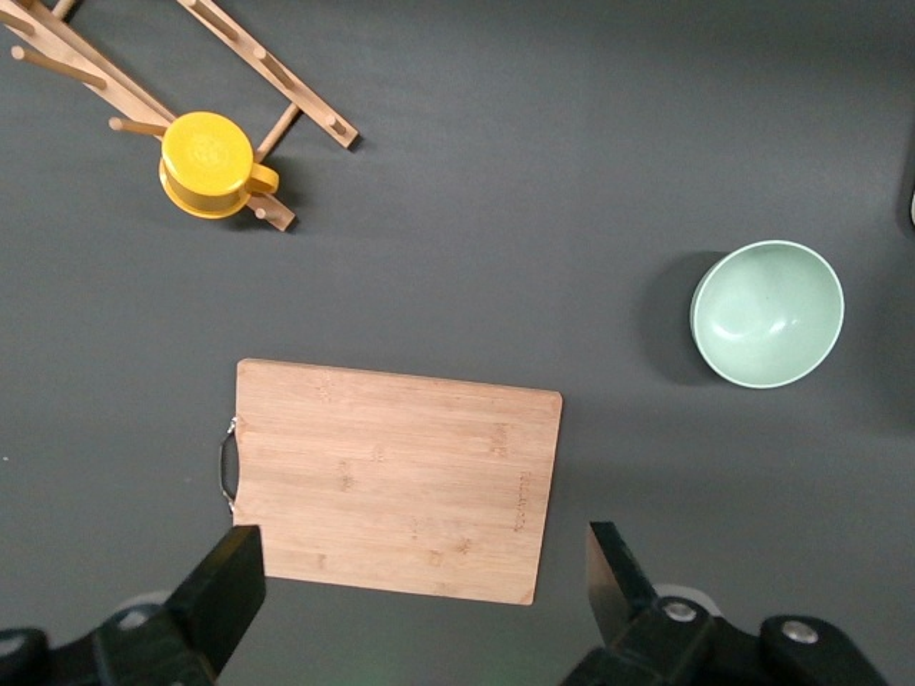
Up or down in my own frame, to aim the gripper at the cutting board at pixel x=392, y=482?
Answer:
Down
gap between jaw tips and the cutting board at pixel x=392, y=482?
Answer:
Roughly 427 mm
